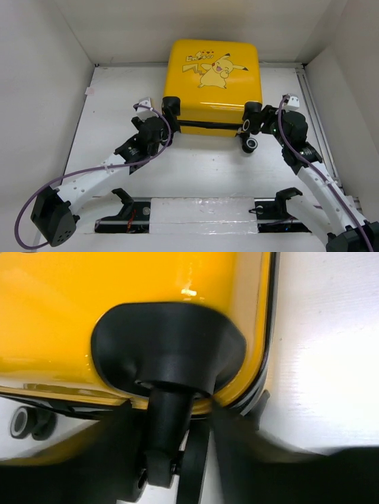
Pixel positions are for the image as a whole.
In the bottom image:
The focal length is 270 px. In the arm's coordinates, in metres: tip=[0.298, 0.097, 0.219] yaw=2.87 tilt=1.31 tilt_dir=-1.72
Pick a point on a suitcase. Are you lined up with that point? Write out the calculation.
Suitcase: at (97, 278)
Spot straight below the gripper: (171, 399)
Offset right in the image ≈ -0.039 m
Offset up in the image ≈ 0.077 m
Image right, in the arm's axes = (cos(yaw), sin(yaw)) = (cos(2.87), sin(2.87)) = (-0.963, 0.268)
Image up, in the arm's axes = (-sin(yaw), cos(yaw)) = (-0.268, -0.963)
Move = offset right × image right + offset up × image up = -0.039 × (-0.963, 0.268) + 0.077 × (-0.268, -0.963) = (0.017, -0.085) m
Goal = tip + move = (0.298, 0.097) + (0.017, -0.085) = (0.315, 0.012) m
Distance to move = √(0.017² + (-0.085)²) = 0.087 m
Lined up (within 0.02 m)? 0.087 ≥ 0.02, so no
